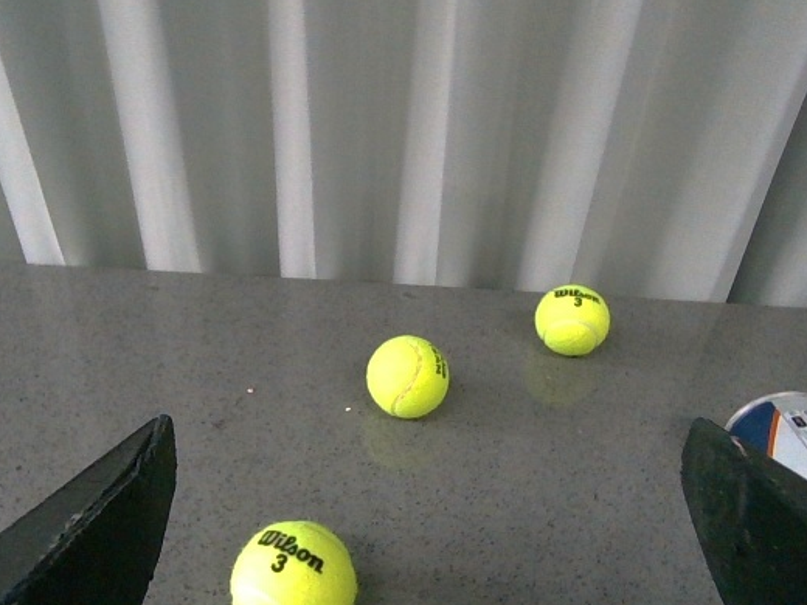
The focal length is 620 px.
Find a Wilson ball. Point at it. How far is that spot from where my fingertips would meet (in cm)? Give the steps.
Where the fingertips would meet: pixel (421, 443), depth ≈ 10.2 cm
Wilson ball: pixel (292, 588), depth ≈ 31.5 cm
Ahead = object depth − fingertip depth = 31.5 − 10.2 = 21.3 cm
Right of the fingertips ≈ -4.7 cm
Down from the fingertips ≈ 11.9 cm
Distance = √(ahead² + right² + down²) = √(21.3² + (-4.7)² + 11.9²) = 24.8 cm
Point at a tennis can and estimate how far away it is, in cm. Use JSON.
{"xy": [803, 435], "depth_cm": 38.5}
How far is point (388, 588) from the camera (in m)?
0.376
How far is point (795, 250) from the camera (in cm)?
68.2
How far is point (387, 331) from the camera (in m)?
0.633
